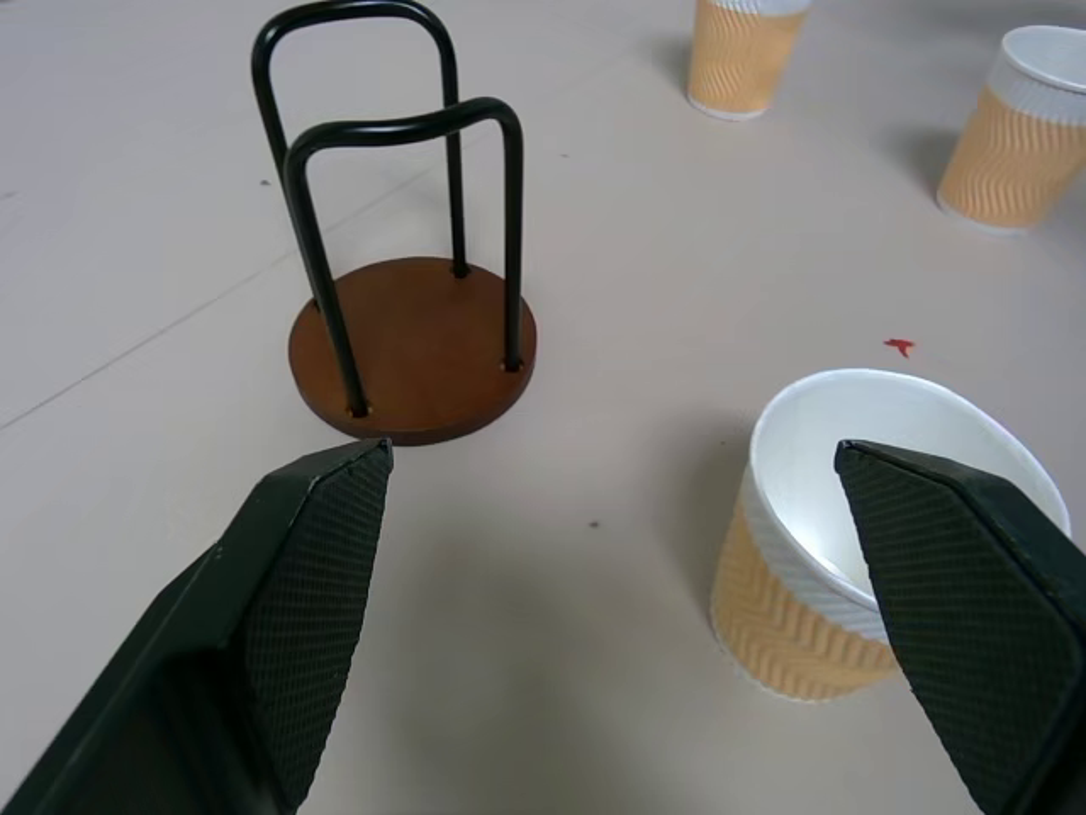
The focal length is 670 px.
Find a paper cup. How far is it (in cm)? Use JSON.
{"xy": [744, 38], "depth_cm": 38.8}
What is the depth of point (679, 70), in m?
0.472
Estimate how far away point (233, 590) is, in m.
0.061
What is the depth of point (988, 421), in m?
0.169
